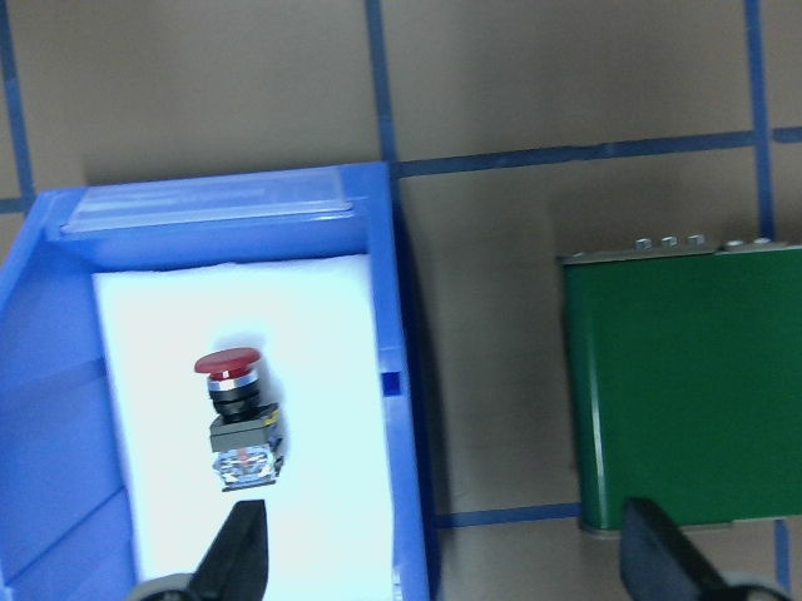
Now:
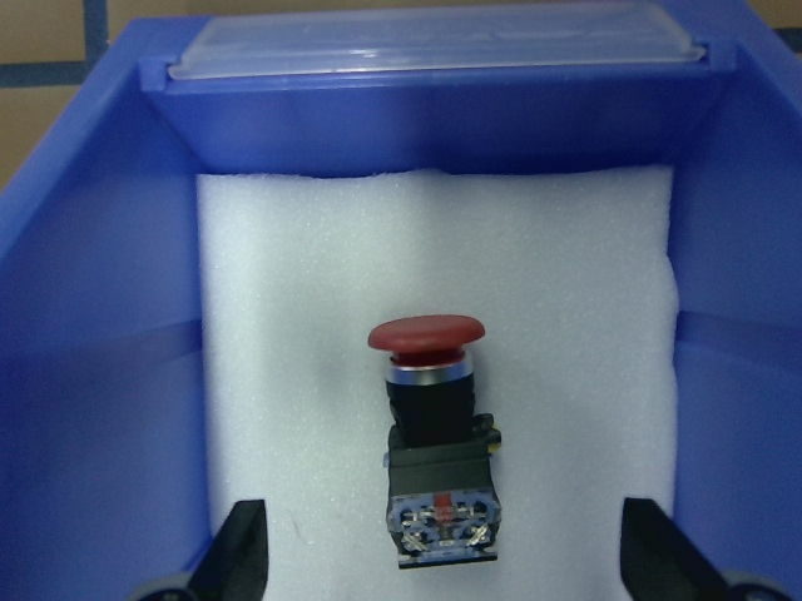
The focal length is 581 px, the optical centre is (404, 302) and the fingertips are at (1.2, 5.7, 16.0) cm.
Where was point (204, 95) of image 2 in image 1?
[84, 240]
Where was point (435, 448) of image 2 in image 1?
[235, 424]
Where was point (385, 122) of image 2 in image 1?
[195, 243]
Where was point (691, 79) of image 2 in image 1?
[345, 218]
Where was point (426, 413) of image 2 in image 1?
[231, 405]
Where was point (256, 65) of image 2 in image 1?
[113, 222]
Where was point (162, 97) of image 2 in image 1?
[59, 242]
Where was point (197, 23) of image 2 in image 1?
[79, 192]
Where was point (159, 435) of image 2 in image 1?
[81, 425]
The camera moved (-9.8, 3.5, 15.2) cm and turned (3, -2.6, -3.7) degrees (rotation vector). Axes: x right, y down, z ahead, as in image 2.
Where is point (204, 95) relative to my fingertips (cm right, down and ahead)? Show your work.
Same point in image 1: (84, 240)
Lens distortion: small
Corrected for the turn = (84, 240) rotated by (-3, 2.6, 3.7) degrees = (123, 253)
Parallax in y = 253 - 95 = 158 px
Pixels from centre = 253 - 302 = -49 px
Depth = (focal length * move down - pixels from centre * move ahead) / parallax = (581 * 3.5 - (-49) * 15.2) / 158 = (2033.5 - (-744.8)) / 158 = 2778.3 / 158 = 17.6 cm
Right of the camera = (x - centre x) * depth / focal length = (204 - 404) * 17.6 / 581 = -6.1 cm
Down from the camera = (y - centre y) * depth / focal length = (95 - 302) * 17.6 / 581 = -6.3 cm
Offset = (right, down, depth) - fingertips = (-6.1, -6.3, 17.6) - (1.2, 5.7, 16.0) = (-7.3, -12.0, 1.6) cm
Would the fingertips close on that exact spot? no
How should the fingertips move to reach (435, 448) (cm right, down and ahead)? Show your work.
Same point in image 1: (235, 424)
Lens distortion: small
Corrected for the turn = (235, 424) rotated by (-3, 2.6, 3.7) degrees = (253, 444)
Parallax in x = 253 - 435 = -182 px
Pixels from centre = 253 - 404 = -151 px
Depth = (focal length * move right - pixels from centre * move ahead) / parallax = (581 * (-9.8) - (-151) * 15.2) / (-182) = (-5693.8 - (-2295.2)) / (-182) = -3398.6 / (-182) = 18.7 cm
Right of the camera = (x - centre x) * depth / focal length = (435 - 404) * 18.7 / 581 = 1.0 cm
Down from the camera = (y - centre y) * depth / focal length = (448 - 302) * 18.7 / 581 = 4.7 cm
Offset = (right, down, depth) - fingertips = (1.0, 4.7, 18.7) - (1.2, 5.7, 16.0) = (-0.2, -1.0, 2.7) cm
Would the fingertips close on that exact spot? no
